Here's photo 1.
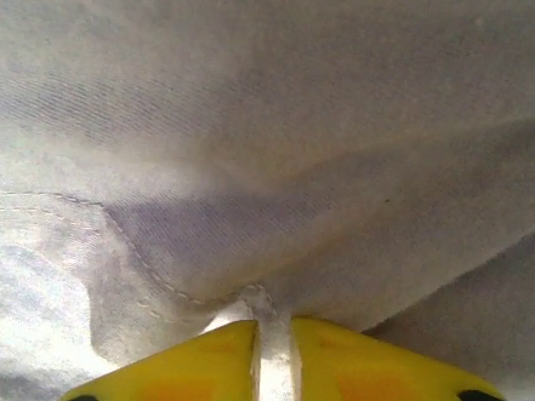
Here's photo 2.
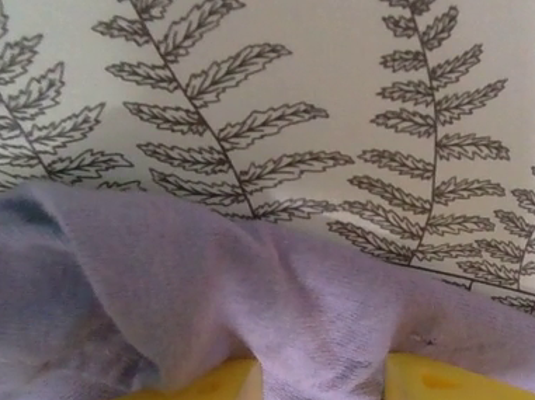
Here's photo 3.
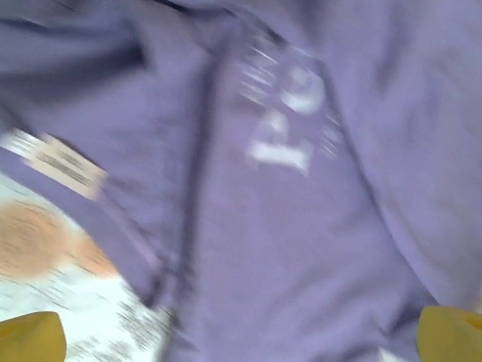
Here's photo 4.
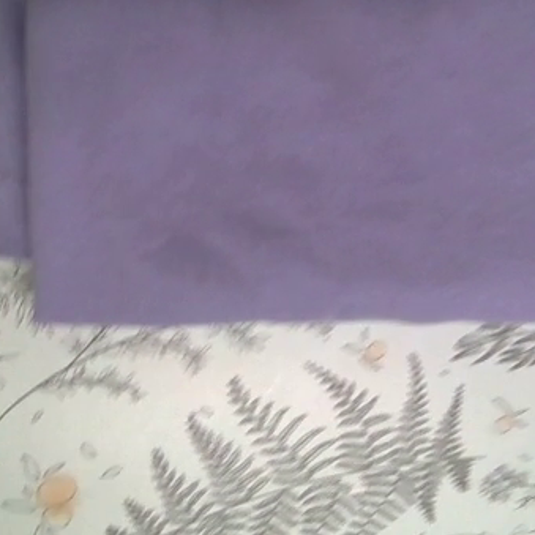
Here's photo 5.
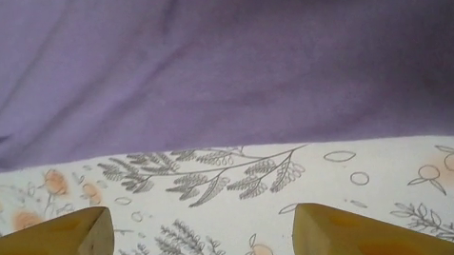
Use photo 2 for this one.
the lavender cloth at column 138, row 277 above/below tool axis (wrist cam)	Up by 2.9cm
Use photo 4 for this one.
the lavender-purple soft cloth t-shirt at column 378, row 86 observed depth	21.2cm
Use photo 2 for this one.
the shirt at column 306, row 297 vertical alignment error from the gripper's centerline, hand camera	Up by 2.0cm
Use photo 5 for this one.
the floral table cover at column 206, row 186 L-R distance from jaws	Right by 0.3cm
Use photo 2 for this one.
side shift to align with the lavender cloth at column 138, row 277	Left by 2.4cm
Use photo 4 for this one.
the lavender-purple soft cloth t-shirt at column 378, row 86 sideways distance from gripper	Right by 4.0cm
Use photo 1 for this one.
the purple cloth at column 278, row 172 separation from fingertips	3.6cm
